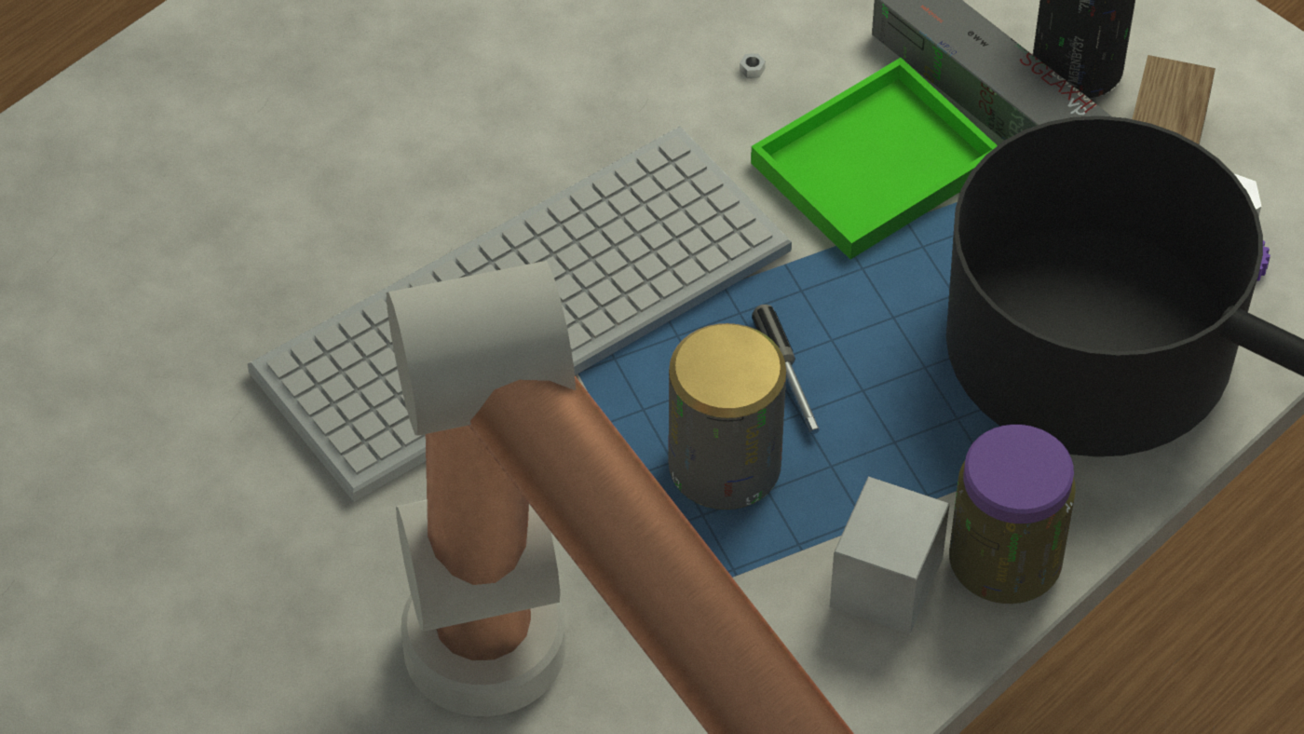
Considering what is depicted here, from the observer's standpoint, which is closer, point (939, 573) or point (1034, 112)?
point (939, 573)

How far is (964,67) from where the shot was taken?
7.671ft

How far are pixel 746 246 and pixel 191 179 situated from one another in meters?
0.395

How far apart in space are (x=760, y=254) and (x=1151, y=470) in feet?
1.004

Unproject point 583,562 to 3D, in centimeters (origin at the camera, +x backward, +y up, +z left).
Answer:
(-172.3, -10.1, 3.6)

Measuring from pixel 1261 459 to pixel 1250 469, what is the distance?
1.6 centimetres

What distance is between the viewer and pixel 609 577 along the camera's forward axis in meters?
1.714

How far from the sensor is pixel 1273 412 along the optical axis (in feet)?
7.244

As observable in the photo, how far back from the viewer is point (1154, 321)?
224.8cm

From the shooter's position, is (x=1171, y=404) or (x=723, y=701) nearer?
(x=723, y=701)

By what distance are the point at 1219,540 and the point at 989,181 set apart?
0.884 metres

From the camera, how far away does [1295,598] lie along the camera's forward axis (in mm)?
2962

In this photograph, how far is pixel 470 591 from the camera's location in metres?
1.975

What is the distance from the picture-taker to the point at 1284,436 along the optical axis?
10.067 feet

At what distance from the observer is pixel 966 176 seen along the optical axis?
2.313 m

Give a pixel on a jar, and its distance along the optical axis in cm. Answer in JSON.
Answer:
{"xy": [1011, 514], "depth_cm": 203.6}

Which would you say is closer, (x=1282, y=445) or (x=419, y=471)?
(x=419, y=471)

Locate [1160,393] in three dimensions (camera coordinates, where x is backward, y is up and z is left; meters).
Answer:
(-2.135, -0.017, -0.327)

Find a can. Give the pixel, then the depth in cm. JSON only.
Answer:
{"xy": [726, 415], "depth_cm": 207.4}
